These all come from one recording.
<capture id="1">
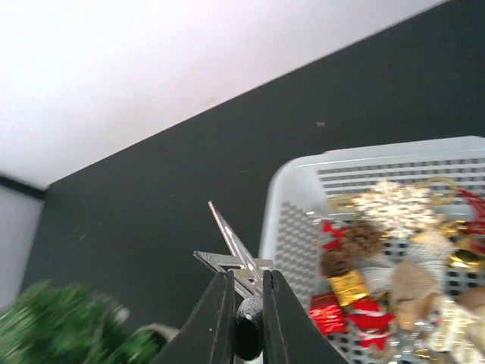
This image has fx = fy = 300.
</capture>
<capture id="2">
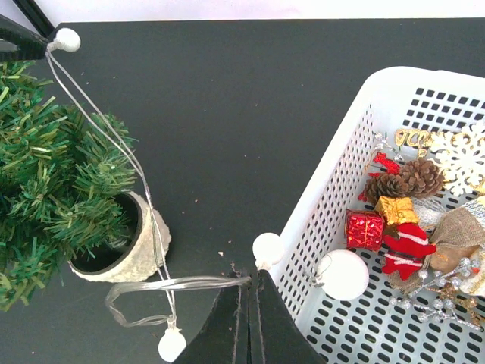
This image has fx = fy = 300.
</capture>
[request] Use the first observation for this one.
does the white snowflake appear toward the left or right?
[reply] right
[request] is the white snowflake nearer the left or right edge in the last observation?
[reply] right
